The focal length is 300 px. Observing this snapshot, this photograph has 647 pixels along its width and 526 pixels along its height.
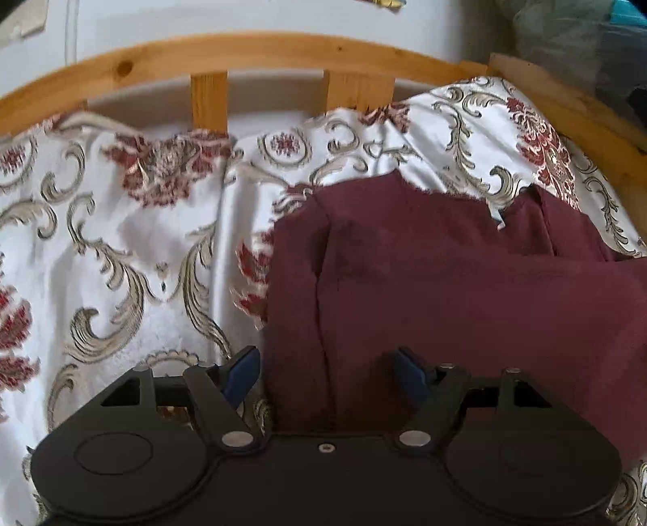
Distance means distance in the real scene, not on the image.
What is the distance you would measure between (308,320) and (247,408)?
0.06 m

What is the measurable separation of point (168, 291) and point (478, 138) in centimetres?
39.4

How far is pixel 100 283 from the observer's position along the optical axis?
18.7 centimetres

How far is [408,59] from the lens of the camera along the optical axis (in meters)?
0.39

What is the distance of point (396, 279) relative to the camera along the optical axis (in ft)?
0.62

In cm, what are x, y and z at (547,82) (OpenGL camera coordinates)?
(43.4, 38.4, -38.0)

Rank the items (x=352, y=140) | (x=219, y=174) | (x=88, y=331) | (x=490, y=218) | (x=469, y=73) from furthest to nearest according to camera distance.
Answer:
(x=469, y=73), (x=352, y=140), (x=219, y=174), (x=490, y=218), (x=88, y=331)

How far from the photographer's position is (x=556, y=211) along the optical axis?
274 millimetres

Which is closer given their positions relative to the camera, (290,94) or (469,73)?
(290,94)

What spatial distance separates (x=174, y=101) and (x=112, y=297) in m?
0.28

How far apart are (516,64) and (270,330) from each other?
0.69 meters

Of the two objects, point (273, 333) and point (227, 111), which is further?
point (227, 111)

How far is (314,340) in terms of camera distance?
17.2 cm

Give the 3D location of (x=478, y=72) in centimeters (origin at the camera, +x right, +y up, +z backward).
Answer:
(30.6, 41.4, -45.0)

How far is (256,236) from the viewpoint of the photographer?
0.757 ft

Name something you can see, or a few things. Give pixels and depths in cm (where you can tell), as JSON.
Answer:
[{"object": "maroon garment", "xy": [465, 291]}, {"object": "floral satin bedspread", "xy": [121, 243], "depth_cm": 22.3}]

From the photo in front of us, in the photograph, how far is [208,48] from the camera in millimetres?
269

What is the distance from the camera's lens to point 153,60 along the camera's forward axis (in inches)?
9.68
